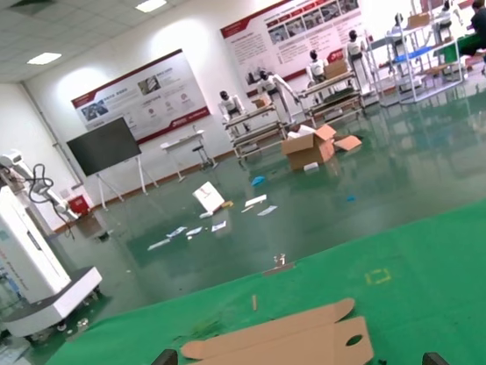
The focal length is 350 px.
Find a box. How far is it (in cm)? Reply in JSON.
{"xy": [310, 148], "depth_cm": 430.9}
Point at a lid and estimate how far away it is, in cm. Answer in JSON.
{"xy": [310, 360], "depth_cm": 44.6}
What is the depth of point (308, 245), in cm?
266.2
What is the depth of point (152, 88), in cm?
712.2
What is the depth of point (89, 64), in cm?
694.9
